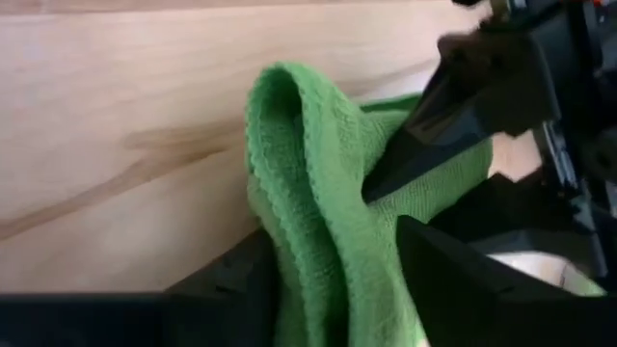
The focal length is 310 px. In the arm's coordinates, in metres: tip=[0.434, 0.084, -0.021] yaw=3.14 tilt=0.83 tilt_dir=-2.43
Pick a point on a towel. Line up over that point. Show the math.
Towel: pixel (309, 240)
Where the gripper would land: (340, 229)
Offset right in the picture ≈ -0.021 m
Offset up in the picture ≈ -0.003 m
Picture right, in the arm's axes = (cos(yaw), sin(yaw)) = (cos(3.14), sin(3.14)) = (-1.000, 0.002)
Picture up, in the arm's axes = (-sin(yaw), cos(yaw)) = (-0.002, -1.000)
Move = offset right * picture right + offset up * picture up = -0.021 * (-1.000, 0.002) + (-0.003) * (-0.002, -1.000) = (0.021, 0.003) m
New position = tip + move = (0.434, 0.084) + (0.021, 0.003) = (0.455, 0.087) m
Length of the move = sqrt(0.021^2 + 0.003^2) = 0.021 m
Already lined up (within 0.02 m)? 0.021 >= 0.02, so no
